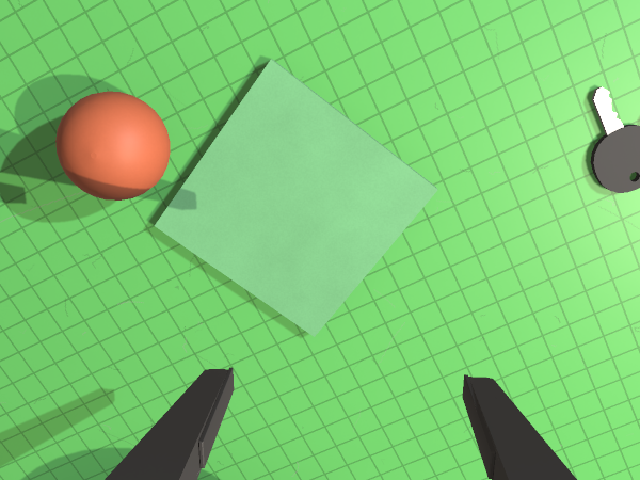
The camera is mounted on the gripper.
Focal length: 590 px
the key at [623, 149] to the ball at [113, 145] dist: 19 centimetres
distance from the tile at [294, 201] to the spot at pixel [149, 448]: 14 centimetres
depth at the tile at [294, 201]: 24 centimetres
farthest of the key at [623, 149] and the ball at [113, 145]: The key
the spot at pixel [338, 117] distance from viewpoint: 23 centimetres
the spot at pixel [218, 356] distance from viewpoint: 27 centimetres
camera range to the spot at pixel [271, 302]: 25 centimetres
